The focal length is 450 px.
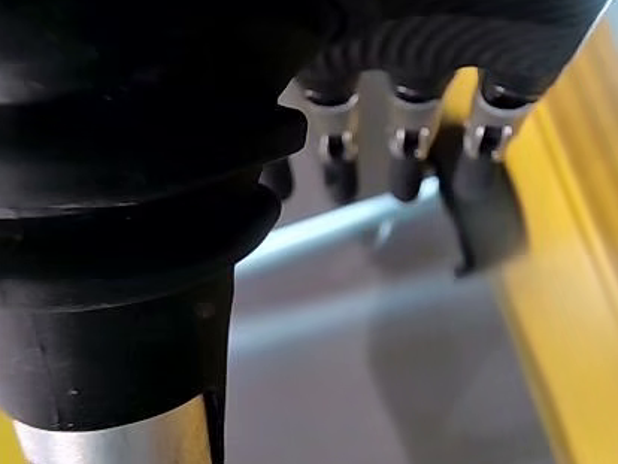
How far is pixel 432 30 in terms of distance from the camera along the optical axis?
0.08 m

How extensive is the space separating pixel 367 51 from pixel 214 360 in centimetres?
6.6

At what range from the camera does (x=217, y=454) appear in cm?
9.3

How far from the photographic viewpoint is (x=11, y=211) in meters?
0.06

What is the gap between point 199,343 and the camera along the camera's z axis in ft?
0.25

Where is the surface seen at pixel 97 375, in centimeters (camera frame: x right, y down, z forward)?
(-3.2, 2.2, 7.1)

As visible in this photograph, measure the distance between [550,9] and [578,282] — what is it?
175 mm

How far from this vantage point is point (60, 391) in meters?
0.07

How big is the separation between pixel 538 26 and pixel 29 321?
9.7cm

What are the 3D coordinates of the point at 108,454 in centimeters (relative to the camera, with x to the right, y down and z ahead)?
(-3.3, 3.7, 7.6)

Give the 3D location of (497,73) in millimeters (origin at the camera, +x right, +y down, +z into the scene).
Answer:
(43, -36, 102)

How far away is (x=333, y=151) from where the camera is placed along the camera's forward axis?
16.0 cm

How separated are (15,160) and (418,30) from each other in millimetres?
67

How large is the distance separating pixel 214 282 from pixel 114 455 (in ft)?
0.11

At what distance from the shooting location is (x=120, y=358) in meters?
0.07

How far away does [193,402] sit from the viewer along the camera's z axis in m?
0.08

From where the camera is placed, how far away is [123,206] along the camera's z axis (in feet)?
0.21
